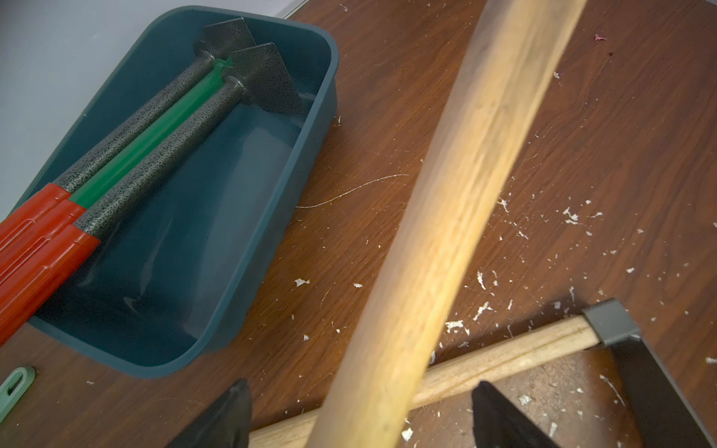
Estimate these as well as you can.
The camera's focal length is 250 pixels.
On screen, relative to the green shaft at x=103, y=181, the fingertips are lower.
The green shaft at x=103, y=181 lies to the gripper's left.
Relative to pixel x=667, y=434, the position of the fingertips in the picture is higher.
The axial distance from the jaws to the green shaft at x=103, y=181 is 7.0 inches.
